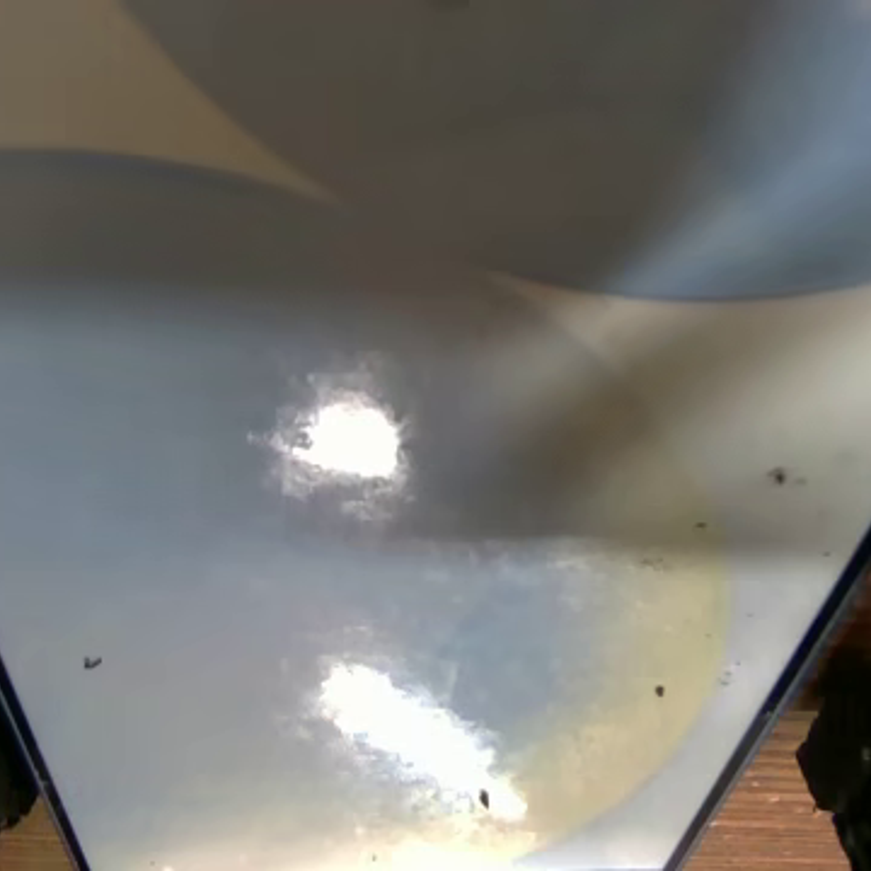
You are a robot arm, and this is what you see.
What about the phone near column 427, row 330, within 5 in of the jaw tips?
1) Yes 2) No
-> 1
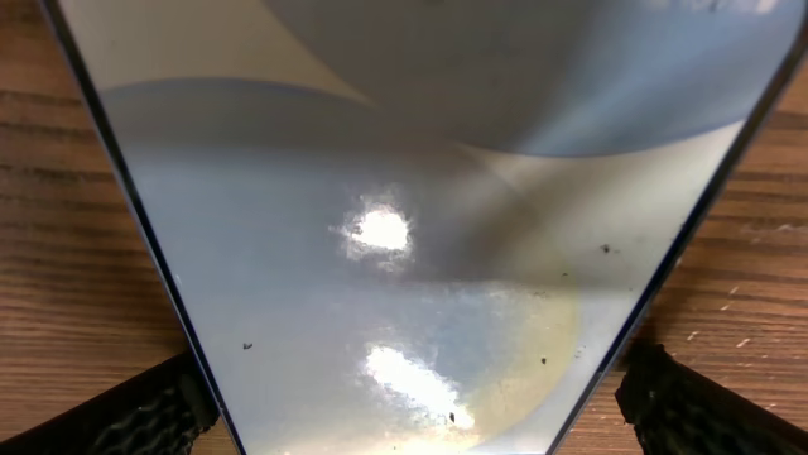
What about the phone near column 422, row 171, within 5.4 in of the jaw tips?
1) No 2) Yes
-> 2
